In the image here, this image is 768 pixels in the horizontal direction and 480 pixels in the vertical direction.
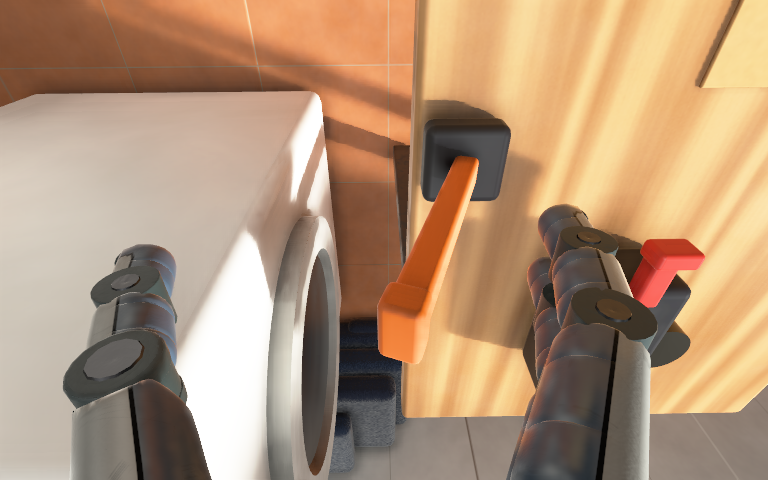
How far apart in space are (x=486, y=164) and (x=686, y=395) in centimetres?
40.0

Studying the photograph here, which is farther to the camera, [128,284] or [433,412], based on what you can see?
[433,412]

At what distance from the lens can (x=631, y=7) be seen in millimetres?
193

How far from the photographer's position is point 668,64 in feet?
0.687

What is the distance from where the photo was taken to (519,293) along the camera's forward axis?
1.033ft

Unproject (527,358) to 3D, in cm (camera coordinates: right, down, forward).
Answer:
(13.1, 10.9, 33.9)

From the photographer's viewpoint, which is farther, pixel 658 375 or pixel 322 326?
pixel 322 326

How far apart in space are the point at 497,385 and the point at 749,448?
166.9cm

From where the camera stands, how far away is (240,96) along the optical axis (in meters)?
0.827

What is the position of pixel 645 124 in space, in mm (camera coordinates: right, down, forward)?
(163, -72, 230)

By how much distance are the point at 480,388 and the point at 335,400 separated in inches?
21.25

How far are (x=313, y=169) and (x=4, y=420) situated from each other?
599 millimetres

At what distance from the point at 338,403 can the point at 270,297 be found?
84.9 centimetres

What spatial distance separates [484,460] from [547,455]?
5.019 feet

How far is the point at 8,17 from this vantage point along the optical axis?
0.787 m

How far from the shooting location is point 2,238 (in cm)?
39.1

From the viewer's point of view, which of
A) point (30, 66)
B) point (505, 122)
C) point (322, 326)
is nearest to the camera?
point (505, 122)

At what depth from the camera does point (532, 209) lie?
265mm

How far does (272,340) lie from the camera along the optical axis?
45.2 centimetres

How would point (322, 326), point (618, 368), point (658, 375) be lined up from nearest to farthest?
point (618, 368) → point (658, 375) → point (322, 326)

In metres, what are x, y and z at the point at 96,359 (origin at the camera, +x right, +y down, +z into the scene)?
(-0.056, 0.023, 0.071)

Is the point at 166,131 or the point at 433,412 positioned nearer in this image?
the point at 433,412

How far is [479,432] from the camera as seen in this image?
1410mm
